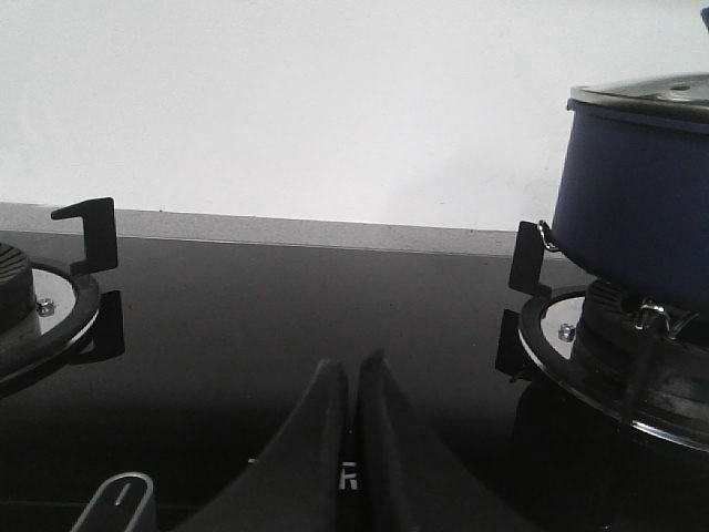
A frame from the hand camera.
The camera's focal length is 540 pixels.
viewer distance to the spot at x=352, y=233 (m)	0.530
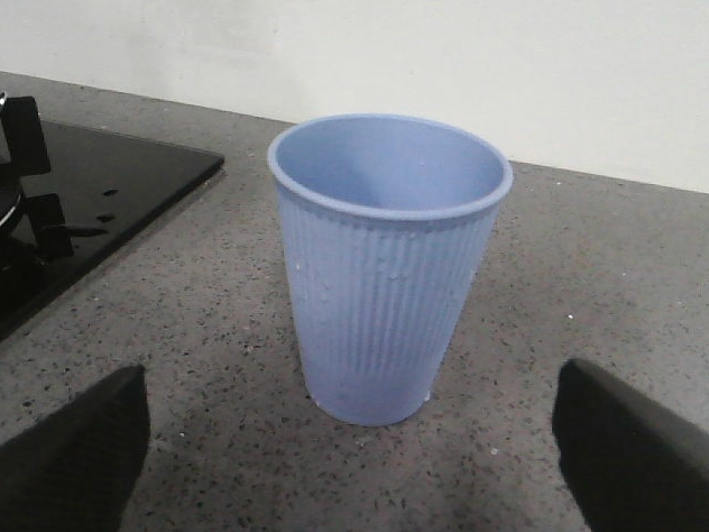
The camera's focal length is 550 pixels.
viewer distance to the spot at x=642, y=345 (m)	0.279
